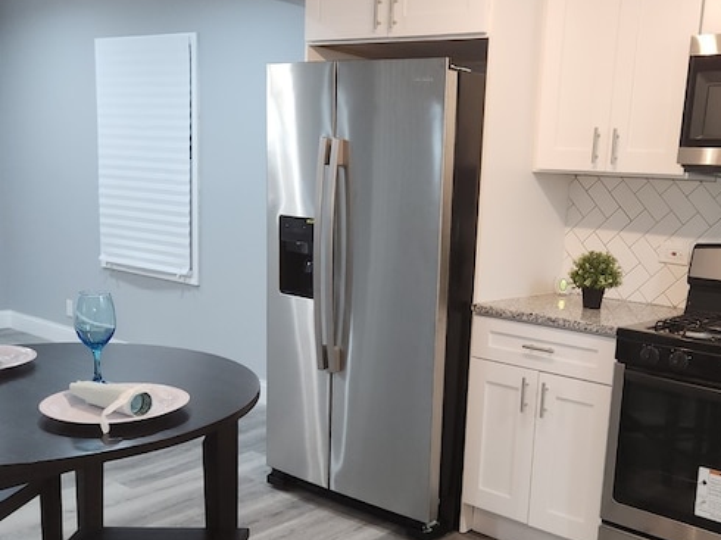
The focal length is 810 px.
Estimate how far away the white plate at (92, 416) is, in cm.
145.6
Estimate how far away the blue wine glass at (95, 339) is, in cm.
160.4
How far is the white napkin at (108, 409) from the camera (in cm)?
142.8
